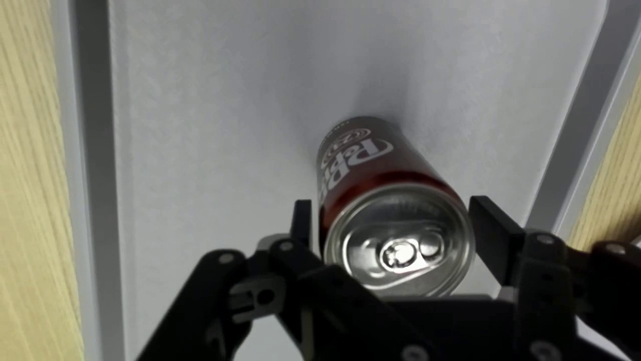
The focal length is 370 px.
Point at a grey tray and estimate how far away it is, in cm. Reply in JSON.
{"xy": [210, 84], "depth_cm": 21.0}
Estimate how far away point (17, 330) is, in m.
0.270
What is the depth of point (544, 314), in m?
0.078
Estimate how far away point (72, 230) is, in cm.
22.6
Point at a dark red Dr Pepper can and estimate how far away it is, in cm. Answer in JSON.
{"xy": [394, 226], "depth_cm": 13.3}
